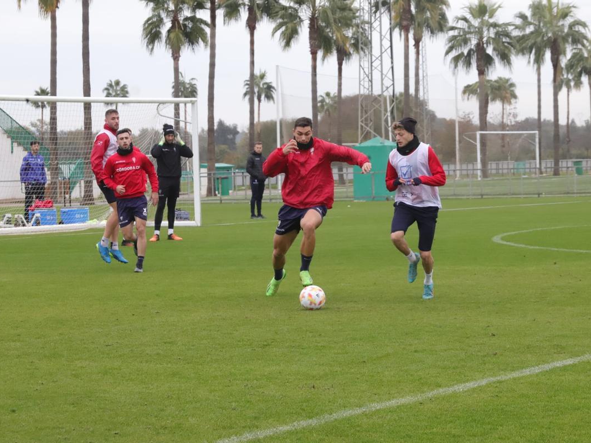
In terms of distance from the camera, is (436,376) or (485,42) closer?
(436,376)

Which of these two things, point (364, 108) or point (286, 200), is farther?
point (364, 108)

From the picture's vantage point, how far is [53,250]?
53.7ft

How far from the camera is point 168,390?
5639 mm

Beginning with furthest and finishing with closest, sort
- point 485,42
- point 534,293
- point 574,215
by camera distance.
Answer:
point 485,42, point 574,215, point 534,293

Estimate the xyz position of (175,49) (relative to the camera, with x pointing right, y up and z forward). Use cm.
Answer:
(-650, 937, 4796)

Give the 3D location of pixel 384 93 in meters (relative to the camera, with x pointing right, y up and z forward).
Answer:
(4.83, 6.94, 47.71)

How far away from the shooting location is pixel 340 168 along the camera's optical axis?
4964 centimetres

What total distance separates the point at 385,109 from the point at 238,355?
172 ft

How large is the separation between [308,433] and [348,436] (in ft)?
0.71

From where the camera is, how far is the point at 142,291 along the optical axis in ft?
34.2

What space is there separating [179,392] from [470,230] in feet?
46.0

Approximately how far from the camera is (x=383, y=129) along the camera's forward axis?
4387 centimetres

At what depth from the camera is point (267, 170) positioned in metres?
9.62

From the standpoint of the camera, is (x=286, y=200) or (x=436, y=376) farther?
(x=286, y=200)

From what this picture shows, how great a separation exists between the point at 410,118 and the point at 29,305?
15.1 ft

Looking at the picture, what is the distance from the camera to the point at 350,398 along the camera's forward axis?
5.33 metres

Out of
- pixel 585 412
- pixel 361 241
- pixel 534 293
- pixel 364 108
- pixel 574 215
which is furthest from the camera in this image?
pixel 364 108

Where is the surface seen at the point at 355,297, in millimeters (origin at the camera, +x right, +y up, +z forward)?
(666, -834, 9722)

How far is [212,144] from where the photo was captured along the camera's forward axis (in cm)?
4960

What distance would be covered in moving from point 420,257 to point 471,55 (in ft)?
185

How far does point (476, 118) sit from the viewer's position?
60.5m

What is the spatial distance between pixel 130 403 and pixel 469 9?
6080 cm
